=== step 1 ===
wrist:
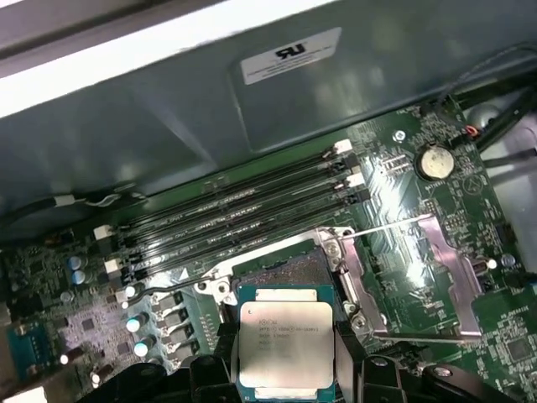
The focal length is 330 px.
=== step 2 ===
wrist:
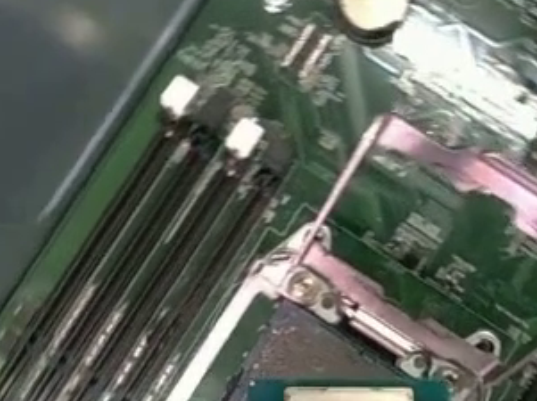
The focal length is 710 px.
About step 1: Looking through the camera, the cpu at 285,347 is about 15.0 cm away.
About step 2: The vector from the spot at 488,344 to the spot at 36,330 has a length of 12.5 cm.
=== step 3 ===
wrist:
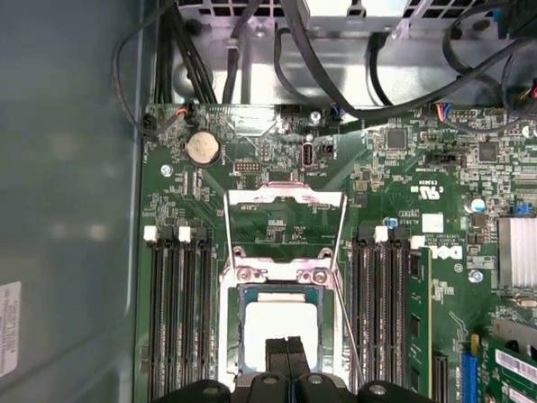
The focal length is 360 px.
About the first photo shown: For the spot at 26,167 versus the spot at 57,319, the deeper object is the spot at 57,319.
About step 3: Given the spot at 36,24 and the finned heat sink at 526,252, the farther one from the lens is the finned heat sink at 526,252.
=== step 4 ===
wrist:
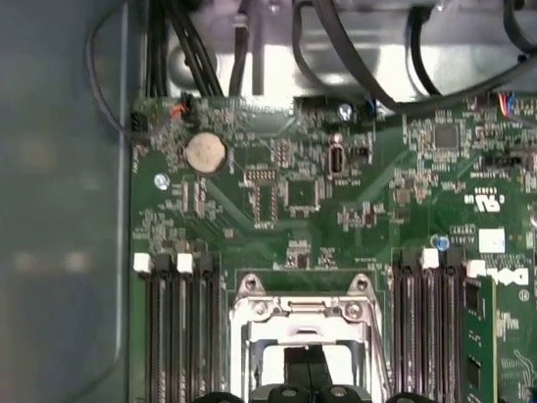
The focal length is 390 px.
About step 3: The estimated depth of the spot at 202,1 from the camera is 22.6 cm.
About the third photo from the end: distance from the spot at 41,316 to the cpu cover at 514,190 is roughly 13.5 cm
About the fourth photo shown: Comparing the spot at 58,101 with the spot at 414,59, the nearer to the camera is the spot at 58,101.
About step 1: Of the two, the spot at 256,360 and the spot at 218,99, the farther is the spot at 256,360.
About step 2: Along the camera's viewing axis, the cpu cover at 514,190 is 19.4 cm out.
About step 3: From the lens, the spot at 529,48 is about 23.9 cm away.
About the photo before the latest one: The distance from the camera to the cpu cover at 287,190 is 22.5 cm.
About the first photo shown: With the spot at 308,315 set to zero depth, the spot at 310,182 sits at 5.1 cm.
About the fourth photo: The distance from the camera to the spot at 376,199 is 19.6 cm.
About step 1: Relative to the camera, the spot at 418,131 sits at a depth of 20.8 cm.
